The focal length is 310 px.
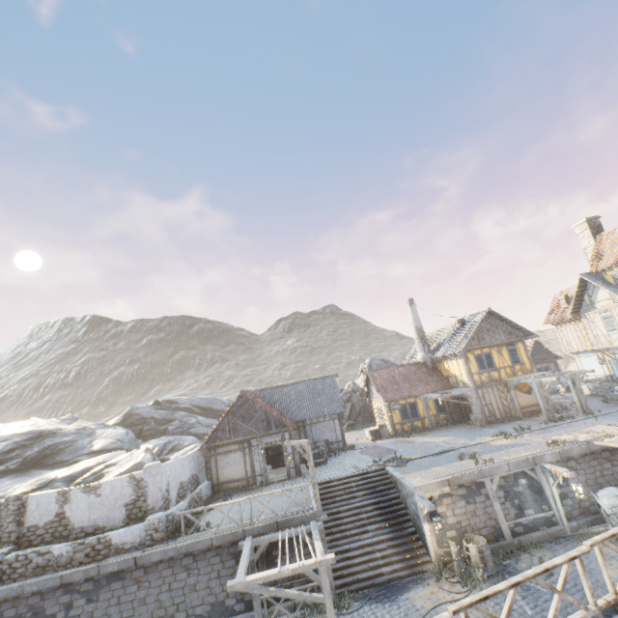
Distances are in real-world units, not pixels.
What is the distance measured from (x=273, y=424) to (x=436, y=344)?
61.8ft

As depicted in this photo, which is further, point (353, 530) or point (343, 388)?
point (343, 388)

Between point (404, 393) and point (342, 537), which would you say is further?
point (404, 393)

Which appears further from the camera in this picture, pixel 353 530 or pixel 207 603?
pixel 353 530

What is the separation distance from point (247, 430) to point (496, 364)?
20.5 meters

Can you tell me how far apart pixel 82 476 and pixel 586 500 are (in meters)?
28.7

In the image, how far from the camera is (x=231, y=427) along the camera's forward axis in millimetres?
20000

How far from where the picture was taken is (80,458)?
77.6 ft

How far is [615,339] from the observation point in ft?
77.5

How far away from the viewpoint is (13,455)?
2202 centimetres

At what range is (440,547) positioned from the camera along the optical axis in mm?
13883

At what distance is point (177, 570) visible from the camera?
13086 mm

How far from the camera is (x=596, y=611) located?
6.08 m

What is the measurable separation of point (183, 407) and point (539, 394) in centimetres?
3590

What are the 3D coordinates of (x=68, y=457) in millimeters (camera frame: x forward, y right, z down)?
(23547, -18359, 11295)

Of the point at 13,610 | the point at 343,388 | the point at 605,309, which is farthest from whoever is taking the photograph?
the point at 343,388

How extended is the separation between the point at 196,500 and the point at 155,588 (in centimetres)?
447

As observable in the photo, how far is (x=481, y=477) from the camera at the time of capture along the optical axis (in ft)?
49.1

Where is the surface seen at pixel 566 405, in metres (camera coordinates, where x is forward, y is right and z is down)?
(24.73, 20.60, 7.69)

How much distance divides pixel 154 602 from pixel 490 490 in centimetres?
1553

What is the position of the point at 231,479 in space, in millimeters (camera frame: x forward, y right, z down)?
(19484, -4902, 10747)

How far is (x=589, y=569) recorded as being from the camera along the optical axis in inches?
469

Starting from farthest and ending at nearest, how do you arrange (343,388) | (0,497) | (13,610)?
(343,388) > (0,497) > (13,610)
